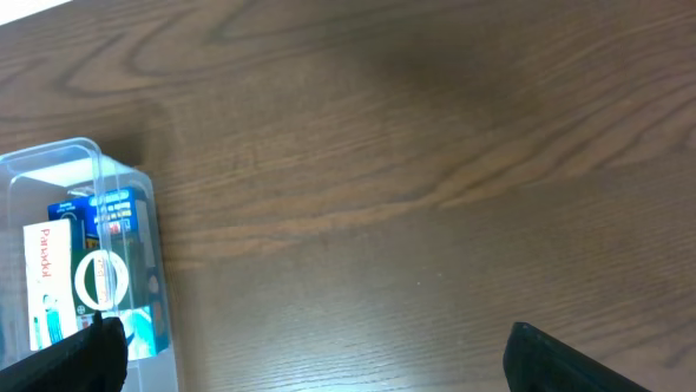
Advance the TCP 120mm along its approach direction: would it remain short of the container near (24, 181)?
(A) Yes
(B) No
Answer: A
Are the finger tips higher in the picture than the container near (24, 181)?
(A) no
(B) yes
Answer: A
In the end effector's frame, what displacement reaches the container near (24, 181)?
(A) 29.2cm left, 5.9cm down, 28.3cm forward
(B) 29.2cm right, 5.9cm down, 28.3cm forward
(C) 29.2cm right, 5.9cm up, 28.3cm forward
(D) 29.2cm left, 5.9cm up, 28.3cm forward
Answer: A
